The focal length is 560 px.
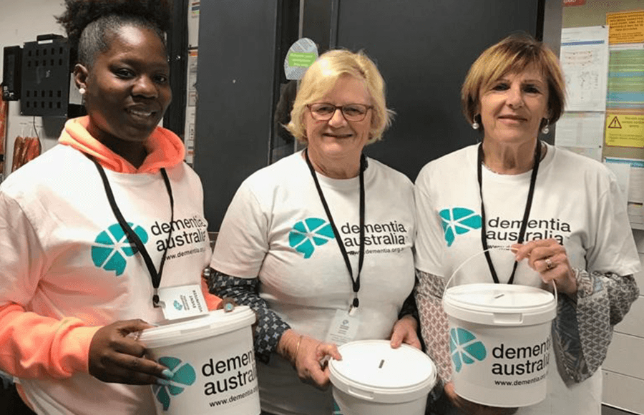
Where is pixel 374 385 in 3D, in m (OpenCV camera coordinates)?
(0.11, 0.39, 1.23)

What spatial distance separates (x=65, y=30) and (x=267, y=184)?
0.61 m

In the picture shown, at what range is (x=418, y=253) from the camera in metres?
1.58

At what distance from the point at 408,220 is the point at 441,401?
0.51m

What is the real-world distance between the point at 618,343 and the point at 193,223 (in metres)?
1.87

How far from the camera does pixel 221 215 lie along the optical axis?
2.37m

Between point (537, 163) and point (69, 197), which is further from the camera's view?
point (537, 163)

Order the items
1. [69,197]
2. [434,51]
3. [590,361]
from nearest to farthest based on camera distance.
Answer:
[69,197] → [590,361] → [434,51]

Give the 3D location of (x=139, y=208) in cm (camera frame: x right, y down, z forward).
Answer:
(-39, 0, 121)

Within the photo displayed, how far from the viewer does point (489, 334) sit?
4.17 feet

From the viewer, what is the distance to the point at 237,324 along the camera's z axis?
1.16 meters

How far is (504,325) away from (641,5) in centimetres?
154

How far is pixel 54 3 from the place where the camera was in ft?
11.7

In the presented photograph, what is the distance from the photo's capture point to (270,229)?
1503 mm

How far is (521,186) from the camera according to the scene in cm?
152

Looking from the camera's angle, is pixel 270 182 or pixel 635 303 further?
pixel 635 303

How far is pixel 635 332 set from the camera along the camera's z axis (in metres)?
2.26

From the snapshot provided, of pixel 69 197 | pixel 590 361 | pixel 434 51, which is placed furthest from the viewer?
pixel 434 51

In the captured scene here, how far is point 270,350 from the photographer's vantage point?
1465 millimetres

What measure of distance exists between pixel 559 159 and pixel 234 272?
3.08ft

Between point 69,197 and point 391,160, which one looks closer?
point 69,197

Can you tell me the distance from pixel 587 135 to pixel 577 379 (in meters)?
1.18

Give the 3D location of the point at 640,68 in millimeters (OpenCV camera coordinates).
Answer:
(1209, -529, 2145)
